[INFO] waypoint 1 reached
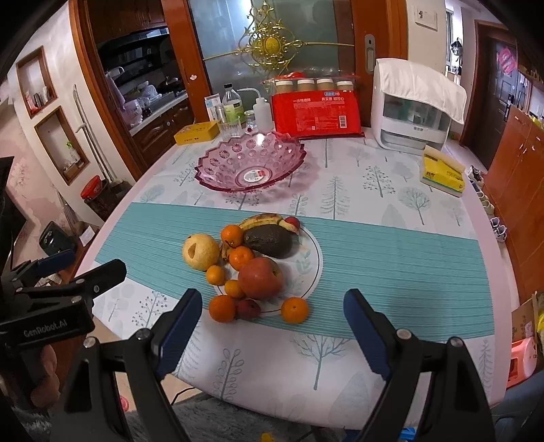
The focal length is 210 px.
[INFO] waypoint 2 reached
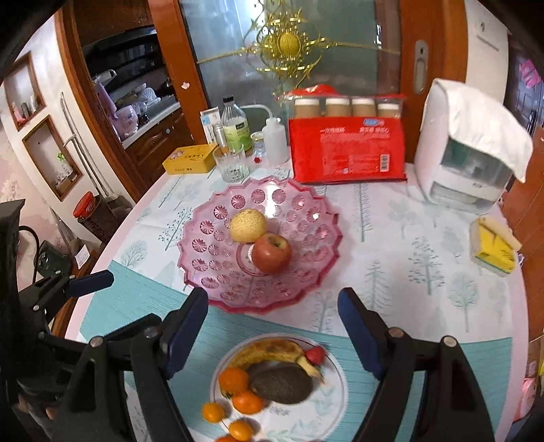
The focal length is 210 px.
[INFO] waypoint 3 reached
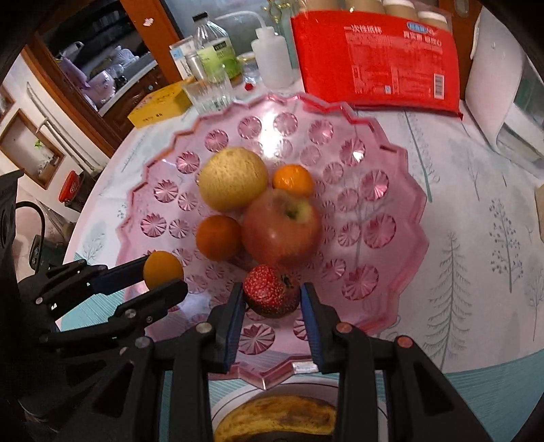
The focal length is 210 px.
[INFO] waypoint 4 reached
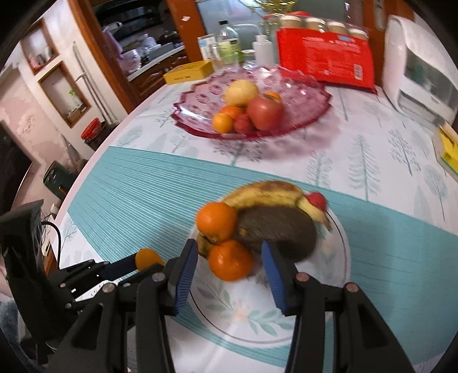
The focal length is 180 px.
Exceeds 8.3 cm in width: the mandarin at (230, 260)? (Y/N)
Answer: N
